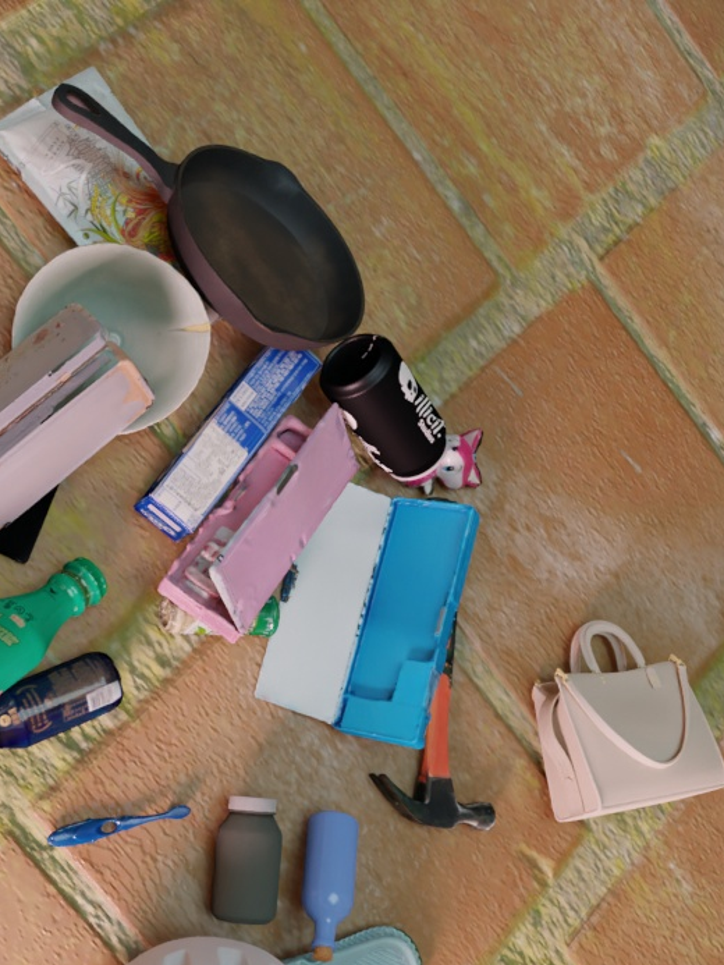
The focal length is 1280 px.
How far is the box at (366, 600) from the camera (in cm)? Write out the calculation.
Endpoints: (400, 496), (338, 730)
Physical size ≈ 23.8 cm
Size in pixels = √((400 - 338)² + (730 - 496)²) = 242 px
Distance = focal length · physical size / size in pixels = 1280 · 23.8 / 242 = 125.9 cm
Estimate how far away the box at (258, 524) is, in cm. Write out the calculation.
Endpoints: (337, 408), (182, 633)
Physical size ≈ 25.0 cm
Size in pixels = √((337 - 182)² + (633 - 408)²) = 273 px
Distance = focal length · physical size / size in pixels = 1280 · 25.0 / 273 = 117.2 cm
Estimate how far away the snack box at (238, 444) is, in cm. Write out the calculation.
Endpoints: (306, 351), (159, 531)
Physical size ≈ 22.1 cm
Size in pixels = √((306 - 159)² + (531 - 351)²) = 232 px
Distance = focal length · physical size / size in pixels = 1280 · 22.1 / 232 = 121.9 cm
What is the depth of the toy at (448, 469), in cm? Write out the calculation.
Endpoints: (404, 481), (481, 481)
Physical size ≈ 8.0 cm
Size in pixels = 481 - 404 = 77 px
Distance = focal length · physical size / size in pixels = 1280 · 8.0 / 77 = 133.0 cm
